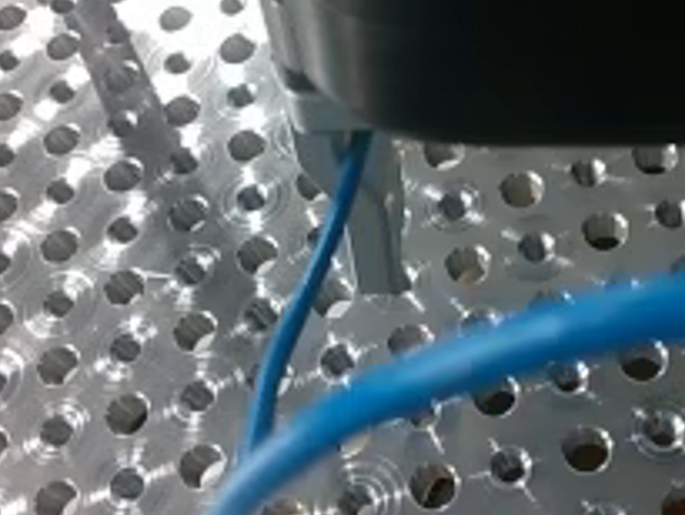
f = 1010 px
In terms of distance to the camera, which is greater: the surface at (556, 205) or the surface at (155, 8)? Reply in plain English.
Of the surface at (556, 205) and the surface at (155, 8), the one sitting further away is the surface at (155, 8).

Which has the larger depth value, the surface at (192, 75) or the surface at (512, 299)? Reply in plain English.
Of the surface at (192, 75) and the surface at (512, 299), the one sitting further away is the surface at (192, 75).

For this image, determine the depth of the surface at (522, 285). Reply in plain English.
The distance from the camera to the surface at (522, 285) is 0.196 m.

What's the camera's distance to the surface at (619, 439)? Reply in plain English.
Looking through the camera, the surface at (619, 439) is about 0.177 m away.

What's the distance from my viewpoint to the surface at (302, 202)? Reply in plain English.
The surface at (302, 202) sits 0.220 m from the camera.

